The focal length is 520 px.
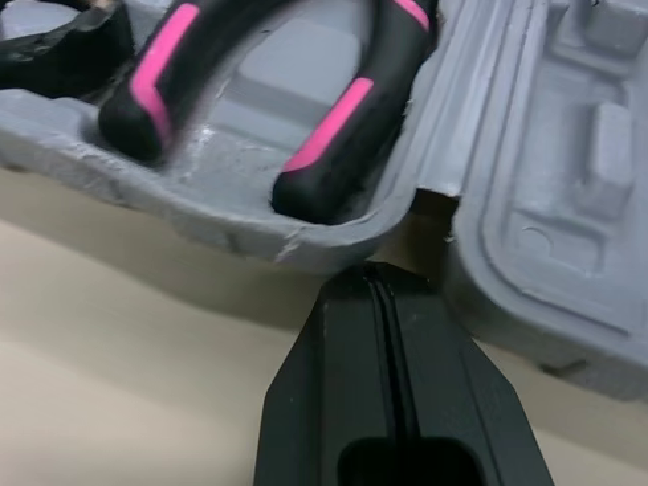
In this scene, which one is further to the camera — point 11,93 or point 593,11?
point 593,11

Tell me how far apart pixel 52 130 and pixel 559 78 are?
0.11m

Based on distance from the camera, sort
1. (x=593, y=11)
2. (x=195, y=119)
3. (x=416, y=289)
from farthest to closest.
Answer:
1. (x=593, y=11)
2. (x=195, y=119)
3. (x=416, y=289)

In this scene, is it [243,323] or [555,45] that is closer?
[243,323]

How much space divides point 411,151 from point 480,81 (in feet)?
0.09

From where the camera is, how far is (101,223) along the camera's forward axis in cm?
10.1

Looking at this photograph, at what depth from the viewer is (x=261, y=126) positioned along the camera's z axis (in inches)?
4.07

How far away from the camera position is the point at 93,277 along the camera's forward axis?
0.316 feet

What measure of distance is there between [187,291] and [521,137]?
72 mm

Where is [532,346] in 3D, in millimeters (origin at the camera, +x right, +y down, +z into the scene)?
(35, 17, 87)

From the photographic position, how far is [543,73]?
0.381 feet

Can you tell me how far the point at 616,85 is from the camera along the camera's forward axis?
0.12 m

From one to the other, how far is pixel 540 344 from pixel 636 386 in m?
0.02

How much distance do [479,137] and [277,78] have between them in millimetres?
43

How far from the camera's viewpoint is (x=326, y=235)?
85mm

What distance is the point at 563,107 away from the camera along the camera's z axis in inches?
4.42

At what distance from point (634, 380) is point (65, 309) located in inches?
3.89

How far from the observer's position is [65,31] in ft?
0.33

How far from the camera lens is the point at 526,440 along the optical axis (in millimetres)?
59

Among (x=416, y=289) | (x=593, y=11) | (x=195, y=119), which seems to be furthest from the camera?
(x=593, y=11)

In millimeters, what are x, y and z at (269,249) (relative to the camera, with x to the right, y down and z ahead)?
(-9, 1, 88)

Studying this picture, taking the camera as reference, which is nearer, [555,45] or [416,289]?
[416,289]

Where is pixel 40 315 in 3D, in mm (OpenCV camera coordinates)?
(-51, 13, 94)
